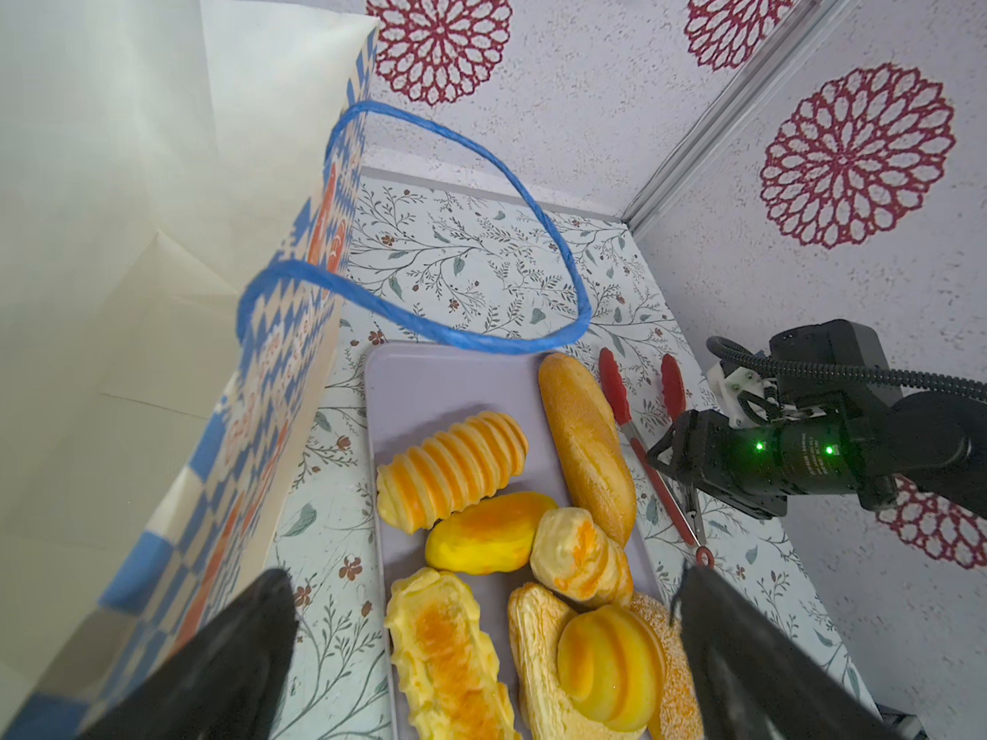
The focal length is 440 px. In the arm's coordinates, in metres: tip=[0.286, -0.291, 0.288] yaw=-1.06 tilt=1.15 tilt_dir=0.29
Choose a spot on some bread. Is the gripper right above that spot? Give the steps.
Bread: at (580, 418)
Spot straight below the gripper: (302, 664)
Offset right in the picture ≈ 0.214 m
Offset up in the picture ≈ 0.190 m
Picture right, in the arm's axes = (cos(yaw), sin(yaw)) = (cos(-1.06), sin(-1.06)) = (0.489, -0.872)
Picture up, in the arm's axes = (-sin(yaw), cos(yaw)) = (0.872, 0.489)
Move = offset right × picture right + offset up × picture up = 0.214 × (0.489, -0.872) + 0.190 × (0.872, 0.489) = (0.270, -0.094) m
Goal = tip + move = (0.286, -0.291) + (0.270, -0.094) = (0.556, -0.385) m
Length of the move = √(0.270² + (-0.094)²) = 0.286 m
Lined up (within 0.02 m)? 0.286 ≥ 0.02, so no
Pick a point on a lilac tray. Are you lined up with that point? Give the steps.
Lilac tray: at (431, 385)
Spot straight below the gripper: (302, 664)
Offset right in the picture ≈ 0.072 m
Offset up in the picture ≈ 0.218 m
Picture right, in the arm's axes = (cos(yaw), sin(yaw)) = (cos(-1.06), sin(-1.06)) = (0.489, -0.872)
Picture up, in the arm's axes = (-sin(yaw), cos(yaw)) = (0.872, 0.489)
Move = offset right × picture right + offset up × picture up = 0.072 × (0.489, -0.872) + 0.218 × (0.872, 0.489) = (0.225, 0.044) m
Goal = tip + move = (0.286, -0.291) + (0.225, 0.044) = (0.511, -0.247) m
Length of the move = √(0.225² + 0.044²) = 0.229 m
Lined up (within 0.02 m)? 0.229 ≥ 0.02, so no
